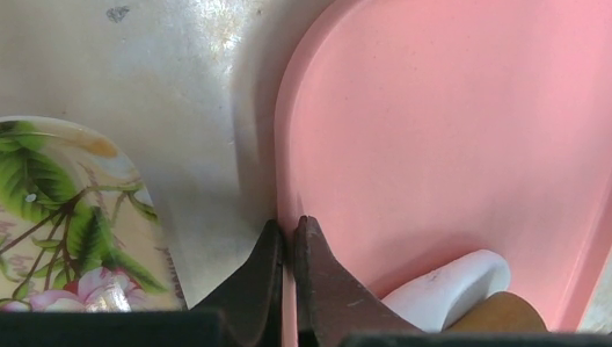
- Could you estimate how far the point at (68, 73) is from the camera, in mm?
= 99
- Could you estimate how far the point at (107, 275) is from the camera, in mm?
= 122
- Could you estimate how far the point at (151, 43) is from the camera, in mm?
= 106
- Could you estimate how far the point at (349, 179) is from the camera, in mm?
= 159
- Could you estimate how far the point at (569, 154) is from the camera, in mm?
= 243
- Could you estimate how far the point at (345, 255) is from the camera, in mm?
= 175
